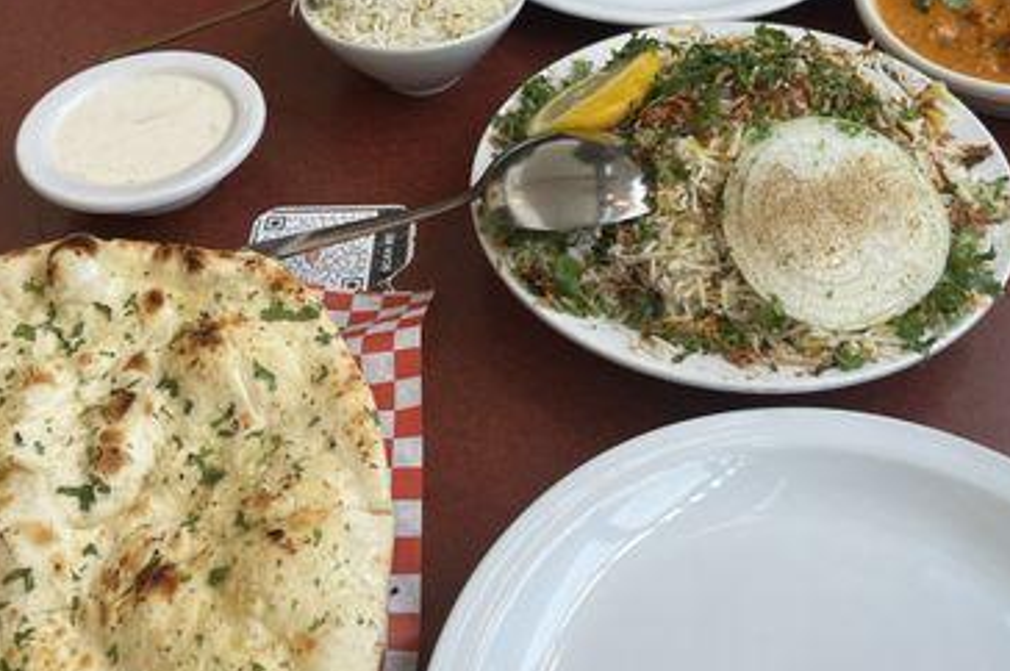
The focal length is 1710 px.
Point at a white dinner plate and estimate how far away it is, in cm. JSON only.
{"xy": [717, 367], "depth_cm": 74.8}
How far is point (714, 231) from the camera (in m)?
0.809
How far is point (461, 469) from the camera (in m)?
0.767
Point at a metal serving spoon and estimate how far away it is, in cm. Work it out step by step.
Position in the image: (523, 192)
Endpoints: (256, 245), (642, 170)
Size in the image = sqrt((642 - 256)^2 + (245 - 170)^2) = 393 px
Real size: about 18.6 cm
Distance = focal length * real size / size in the image = 1710 * 18.6 / 393 = 80.9 cm
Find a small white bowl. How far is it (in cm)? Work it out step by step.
Position in the image: (167, 184)
Endpoints: (18, 162), (262, 109)
Size in the image = sqrt((262 - 18)^2 + (162 - 109)^2) = 250 px
Real size: about 12.3 cm
Distance = focal length * real size / size in the image = 1710 * 12.3 / 250 = 84.1 cm
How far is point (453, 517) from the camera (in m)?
0.750
